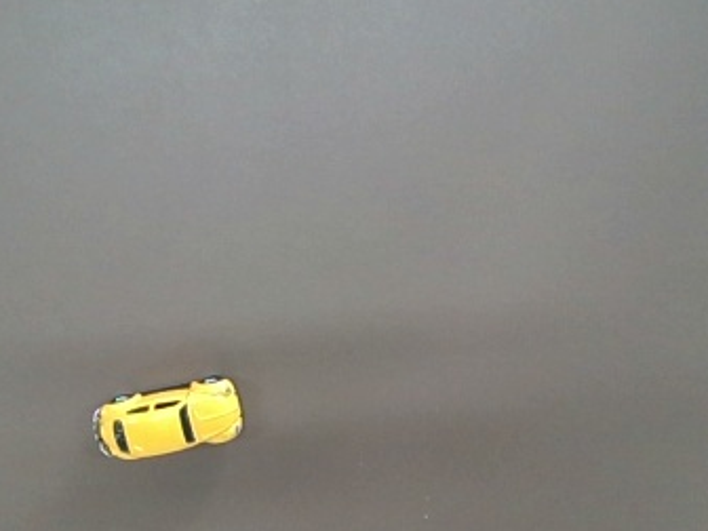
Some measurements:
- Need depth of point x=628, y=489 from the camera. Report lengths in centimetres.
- about 66.2 cm
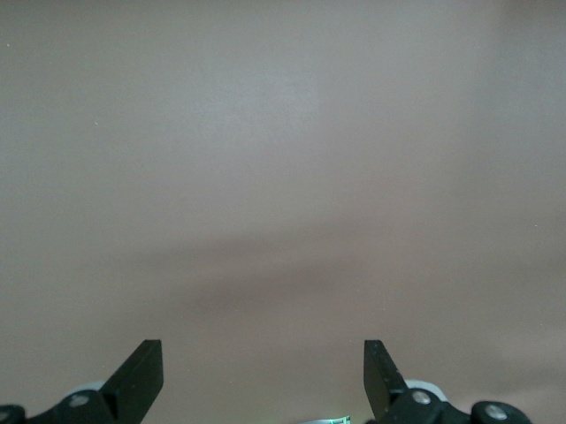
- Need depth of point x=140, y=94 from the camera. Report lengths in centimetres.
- about 57.0 cm
